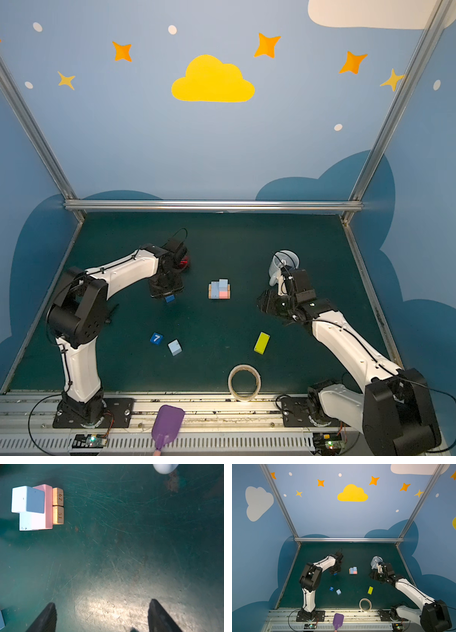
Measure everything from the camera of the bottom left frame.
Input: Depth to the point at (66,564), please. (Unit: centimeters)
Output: approx. 22.3 centimeters
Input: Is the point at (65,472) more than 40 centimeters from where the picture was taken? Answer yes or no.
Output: no
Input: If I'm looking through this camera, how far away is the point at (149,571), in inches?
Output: approx. 6.9 inches
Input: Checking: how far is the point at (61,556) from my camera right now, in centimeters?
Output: approx. 22.6 centimeters
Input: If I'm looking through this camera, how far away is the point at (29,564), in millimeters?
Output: approx. 257 millimeters
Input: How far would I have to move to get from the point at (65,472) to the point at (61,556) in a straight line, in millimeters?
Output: approx. 123 millimeters
